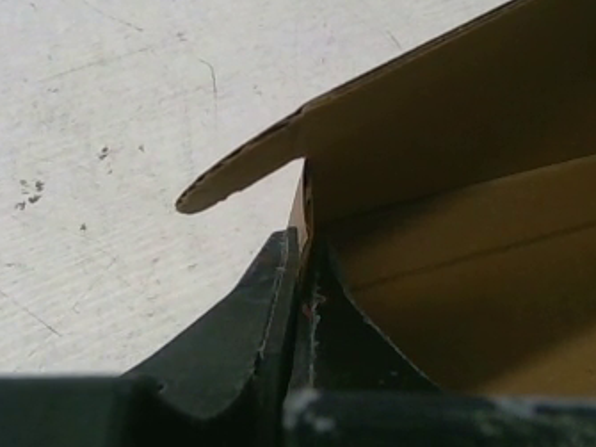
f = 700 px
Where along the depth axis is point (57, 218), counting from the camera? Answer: I'd say 21.9 cm.
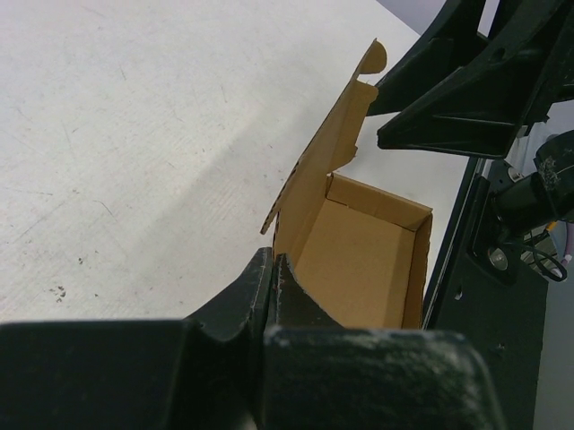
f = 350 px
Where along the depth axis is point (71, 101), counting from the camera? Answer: I'd say 30.6 cm.
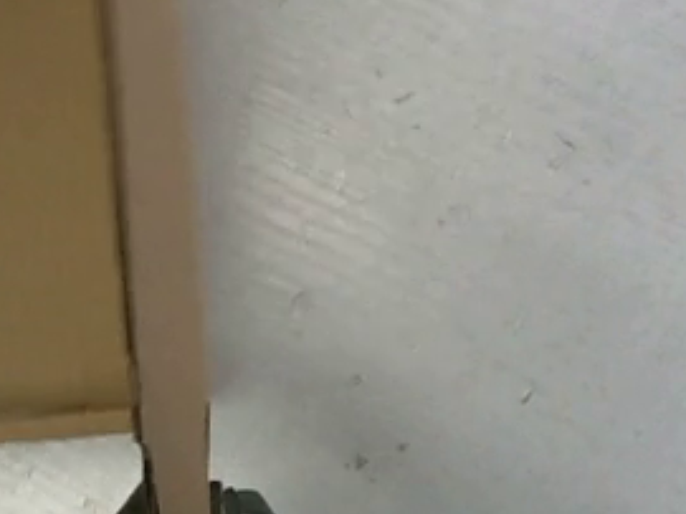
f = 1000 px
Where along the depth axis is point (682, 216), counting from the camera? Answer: I'd say 23.1 cm.
